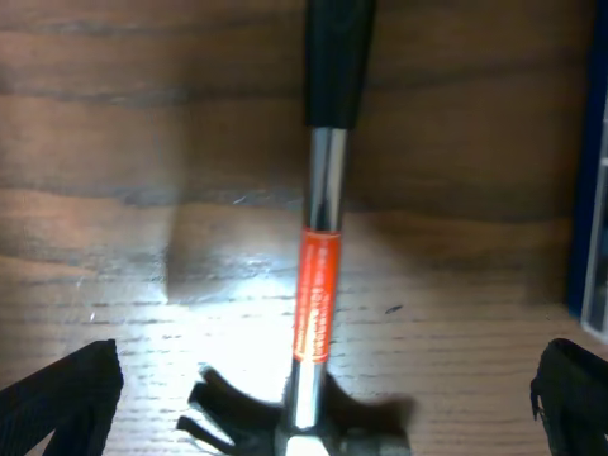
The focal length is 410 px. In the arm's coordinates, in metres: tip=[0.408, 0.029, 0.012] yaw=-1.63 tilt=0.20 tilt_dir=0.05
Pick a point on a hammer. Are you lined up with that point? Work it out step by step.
Hammer: at (317, 291)
Going straight down, the gripper lands at: (307, 350)
Error right in the picture: about 0.003 m
Error up in the picture: about 0.016 m
Picture right, in the arm's axes = (cos(yaw), sin(yaw)) = (cos(-1.63), sin(-1.63)) = (-0.059, -0.998)
Picture up, in the arm's axes = (-sin(yaw), cos(yaw)) = (0.998, -0.059)
Move = error right * picture right + error up * picture up = 0.003 * (-0.059, -0.998) + 0.016 * (0.998, -0.059) = (0.016, -0.004) m
Goal = tip + move = (0.408, 0.029) + (0.016, -0.004) = (0.424, 0.025) m
Distance to move = sqrt(0.016^2 + (-0.004)^2) = 0.016 m
Lined up (within 0.02 m)? 0.016 < 0.02, so yes
